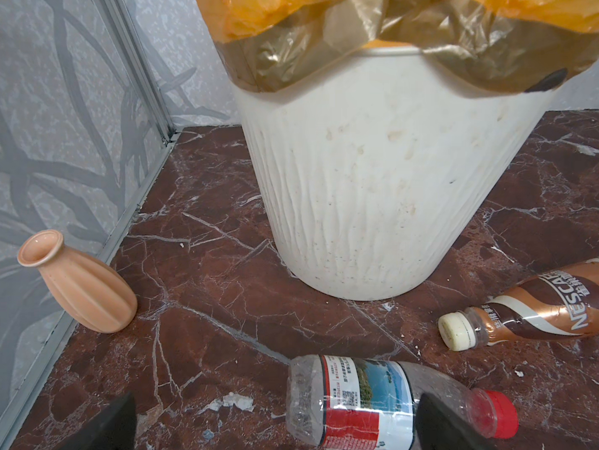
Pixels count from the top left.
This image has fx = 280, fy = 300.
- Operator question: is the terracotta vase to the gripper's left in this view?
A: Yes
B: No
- A
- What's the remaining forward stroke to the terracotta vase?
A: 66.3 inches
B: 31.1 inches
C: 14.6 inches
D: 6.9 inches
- D
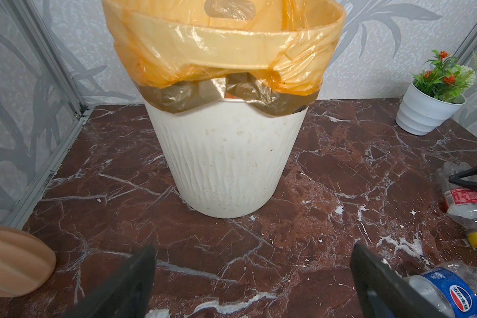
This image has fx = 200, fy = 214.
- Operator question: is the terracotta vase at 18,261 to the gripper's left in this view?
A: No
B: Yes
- B
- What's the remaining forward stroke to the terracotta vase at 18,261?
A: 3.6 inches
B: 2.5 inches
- A
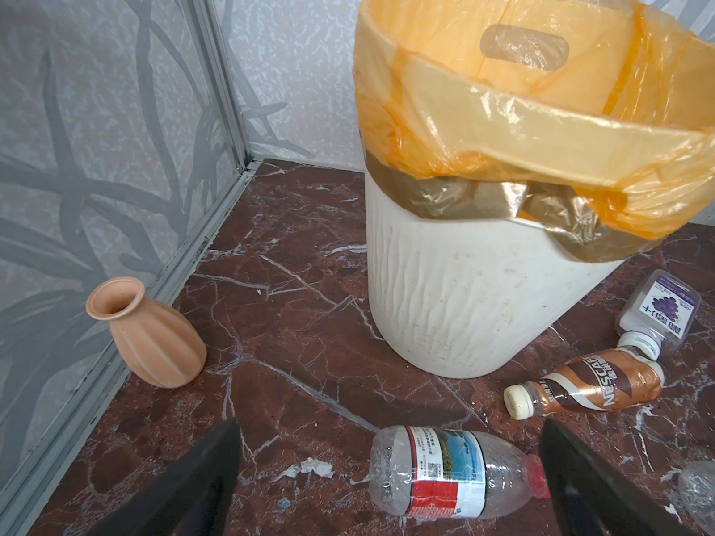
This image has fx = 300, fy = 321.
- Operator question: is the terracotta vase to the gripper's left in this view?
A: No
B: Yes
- B
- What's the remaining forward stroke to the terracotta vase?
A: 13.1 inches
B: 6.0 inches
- B
